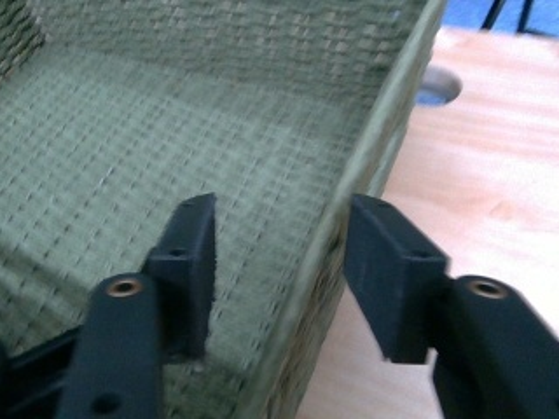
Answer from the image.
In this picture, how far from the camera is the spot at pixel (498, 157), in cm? 26.7 centimeters or so.
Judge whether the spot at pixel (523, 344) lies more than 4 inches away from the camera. no
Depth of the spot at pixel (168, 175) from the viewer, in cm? 26.9 centimeters or so.
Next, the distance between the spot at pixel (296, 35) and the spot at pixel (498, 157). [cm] Roughly 16.3 centimeters.
